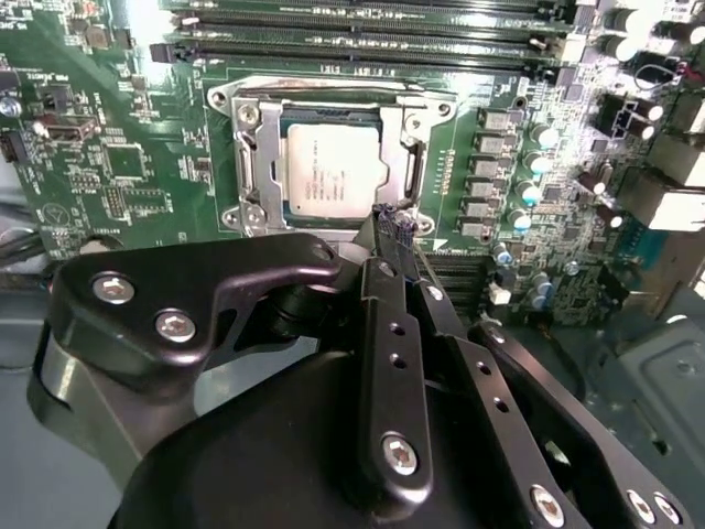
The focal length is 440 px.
**Question:** Taking depth into account, what's the distance between the point at 95,265 and the point at 600,202 in cm? Roughly is fine. Format: JSON
**Answer:** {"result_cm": 22}

**Question:** Find the depth of the point at 105,21. Measure in cm. Roughly is fine. Format: JSON
**Answer:** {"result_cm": 16}

**Question:** Could you estimate how far the point at 261,214 is from the camera in cm? Roughly is fine. Format: JSON
**Answer:** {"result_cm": 20}

**Question:** Let me know the depth of the point at 95,265. Measure in cm. Roughly is fine. Format: JSON
**Answer:** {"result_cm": 8}

**Question:** The point at 600,202 is how far from the camera in cm? Roughly is fine. Format: JSON
**Answer:** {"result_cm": 21}

**Question:** Distance between the point at 29,489 and the point at 608,171 please
Measure in cm. Roughly is fine. Format: JSON
**Answer:** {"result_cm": 27}

**Question:** What's the depth to the point at 29,489 in cm? Roughly is fine. Format: JSON
**Answer:** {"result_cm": 16}

**Question:** Roughly how far is the point at 105,21 from the point at 20,284 in the actual scene in cm? Roughly is fine. Format: JSON
**Answer:** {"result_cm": 16}

